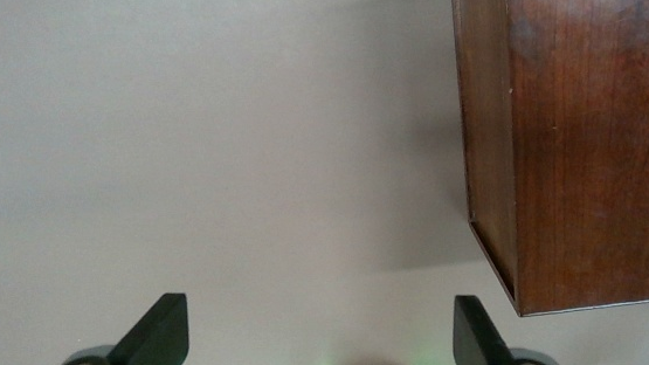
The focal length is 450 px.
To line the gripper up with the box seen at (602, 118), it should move 9 inches right and 3 inches up.
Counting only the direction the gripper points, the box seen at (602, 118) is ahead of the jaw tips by 9 inches.
